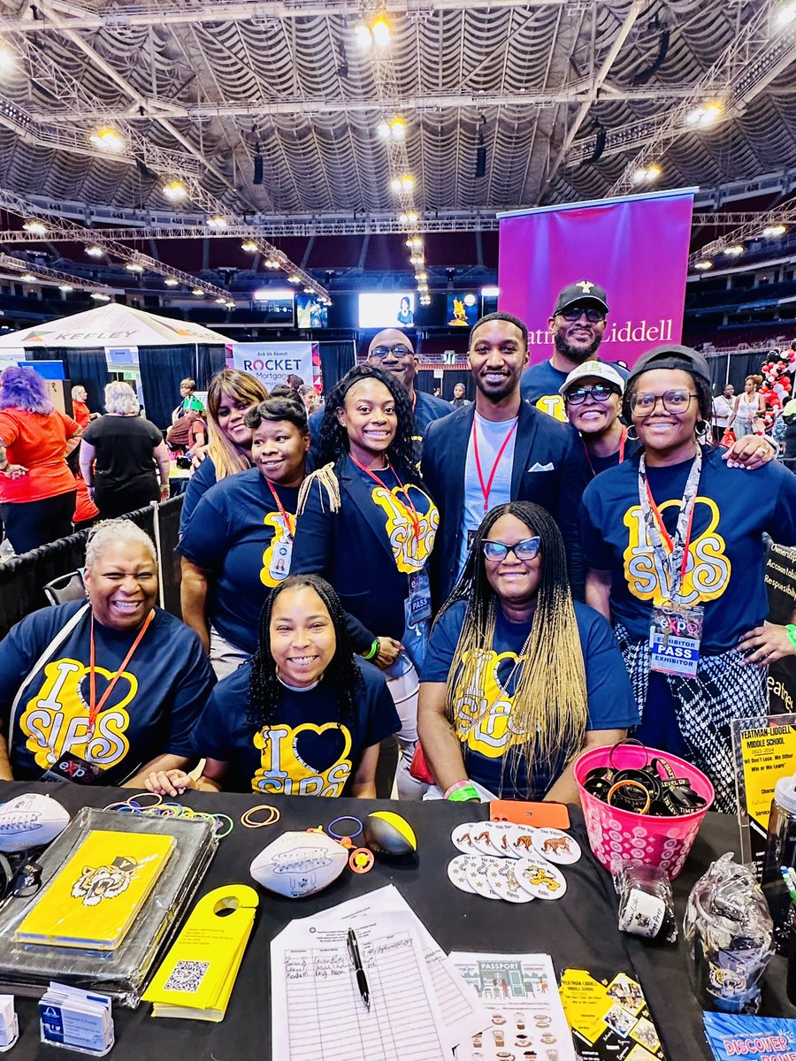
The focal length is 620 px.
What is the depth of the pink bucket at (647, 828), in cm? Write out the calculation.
Edges: (580, 800), (714, 800)
Real span across the view ≈ 22.3 cm
Span in pixels = 714 - 580 = 134 px
Distance from the camera = focal length * real span / span in pixels = 620 * 22.3 / 134 = 103.2 cm
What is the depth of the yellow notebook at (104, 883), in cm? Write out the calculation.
Edges: (16, 940), (174, 839)
Real span across the view ≈ 28.9 cm
Span in pixels = sqrt((174 - 16)^2 + (940 - 839)^2) = 188 px
Distance from the camera = focal length * real span / span in pixels = 620 * 28.9 / 188 = 95.3 cm
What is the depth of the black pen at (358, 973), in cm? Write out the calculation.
Edges: (348, 929), (369, 1008)
Real span across the view ≈ 11.7 cm
Span in pixels = sqrt((369 - 348)^2 + (1008 - 929)^2) = 82 px
Distance from the camera = focal length * real span / span in pixels = 620 * 11.7 / 82 = 88.5 cm
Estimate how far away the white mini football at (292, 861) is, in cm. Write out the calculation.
Edges: (250, 864), (347, 864)
Real span across the view ≈ 15.7 cm
Span in pixels = 347 - 250 = 97 px
Distance from the camera = focal length * real span / span in pixels = 620 * 15.7 / 97 = 100.4 cm
